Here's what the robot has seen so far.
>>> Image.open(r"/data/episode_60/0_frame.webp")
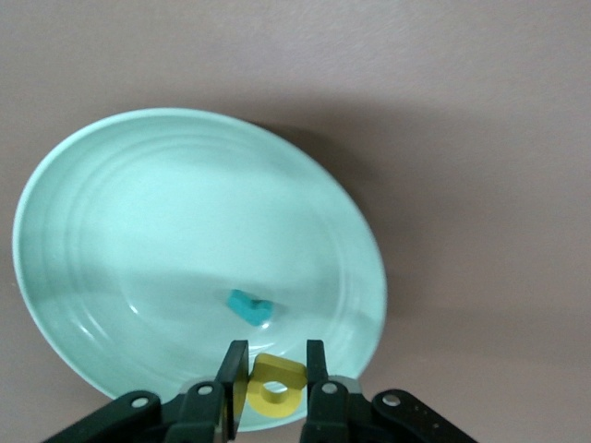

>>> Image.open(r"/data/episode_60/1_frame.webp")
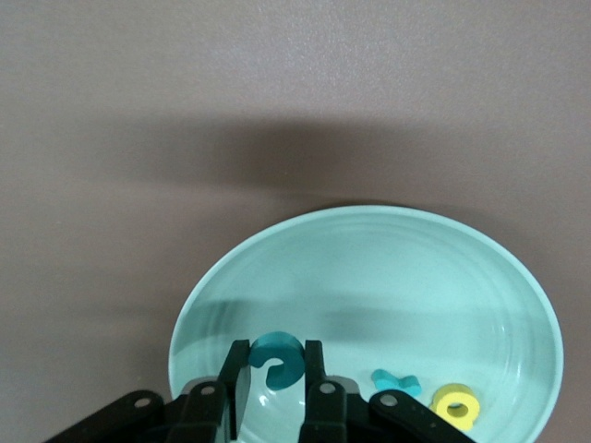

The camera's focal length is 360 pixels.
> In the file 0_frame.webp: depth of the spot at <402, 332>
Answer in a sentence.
The spot at <402, 332> lies at roughly 22.0 centimeters from the camera.
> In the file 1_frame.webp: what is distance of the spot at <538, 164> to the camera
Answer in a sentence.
The spot at <538, 164> appears at a camera distance of 16.9 centimeters.
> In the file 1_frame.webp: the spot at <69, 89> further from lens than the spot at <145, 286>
No.
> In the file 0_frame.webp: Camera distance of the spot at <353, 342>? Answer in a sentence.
The distance between the camera and the spot at <353, 342> comes out to 20.0 centimeters.
